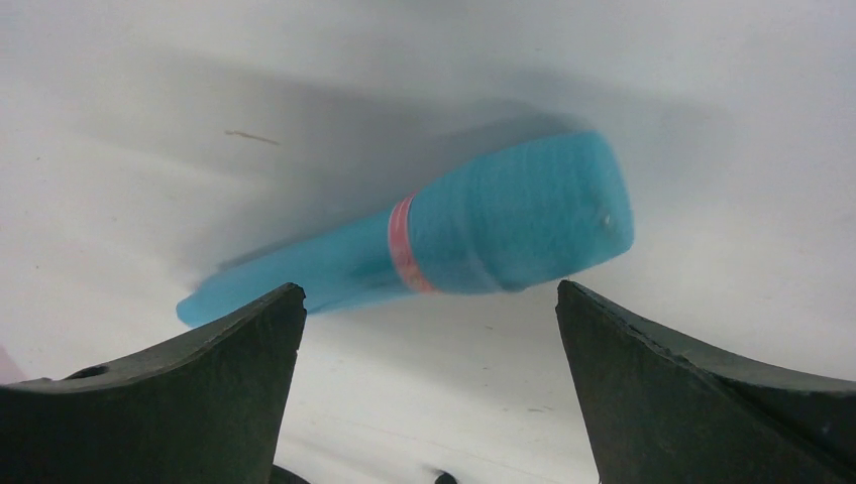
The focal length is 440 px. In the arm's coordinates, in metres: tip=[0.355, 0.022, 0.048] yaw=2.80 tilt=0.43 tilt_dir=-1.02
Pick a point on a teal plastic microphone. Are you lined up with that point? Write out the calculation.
Teal plastic microphone: pixel (518, 221)
Where the gripper would land: (432, 288)
Gap right in the picture ≈ 0.026 m
Gap up in the picture ≈ 0.035 m
Picture right, in the arm's axes = (cos(yaw), sin(yaw)) = (cos(2.80), sin(2.80)) = (-0.942, 0.335)
Picture up, in the arm's axes = (-sin(yaw), cos(yaw)) = (-0.335, -0.942)
Move = gap right * picture right + gap up * picture up = 0.026 * (-0.942, 0.335) + 0.035 * (-0.335, -0.942) = (-0.036, -0.024) m
Goal = tip + move = (0.355, 0.022) + (-0.036, -0.024) = (0.319, -0.002) m
Distance to move = sqrt((-0.036)^2 + (-0.024)^2) = 0.043 m
Lined up (within 0.02 m)? 0.043 >= 0.02, so no
